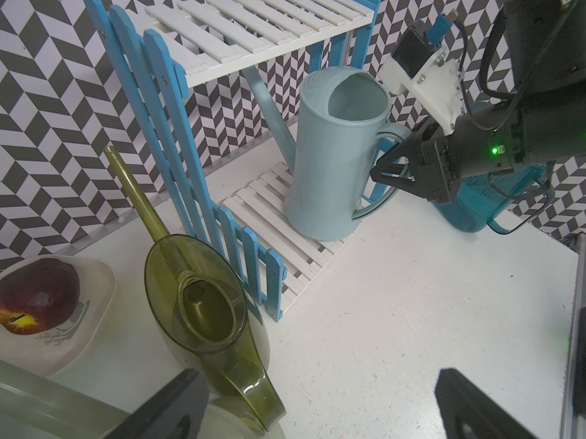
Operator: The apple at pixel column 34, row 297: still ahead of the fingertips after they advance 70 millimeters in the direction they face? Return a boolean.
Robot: true
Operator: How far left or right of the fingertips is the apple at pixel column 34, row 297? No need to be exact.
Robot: 308 millimeters left
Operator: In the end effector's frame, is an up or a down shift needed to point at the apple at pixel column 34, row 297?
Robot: down
